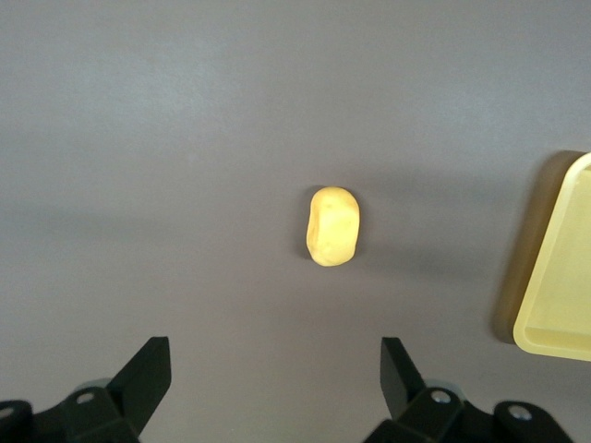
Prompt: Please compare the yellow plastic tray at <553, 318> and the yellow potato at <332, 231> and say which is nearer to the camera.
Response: the yellow potato

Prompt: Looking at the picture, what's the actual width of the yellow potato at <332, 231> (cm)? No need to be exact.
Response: 6 cm

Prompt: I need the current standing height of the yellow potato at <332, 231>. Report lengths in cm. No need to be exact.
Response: 5 cm

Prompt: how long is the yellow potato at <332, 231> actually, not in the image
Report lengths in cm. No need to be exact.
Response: 9 cm

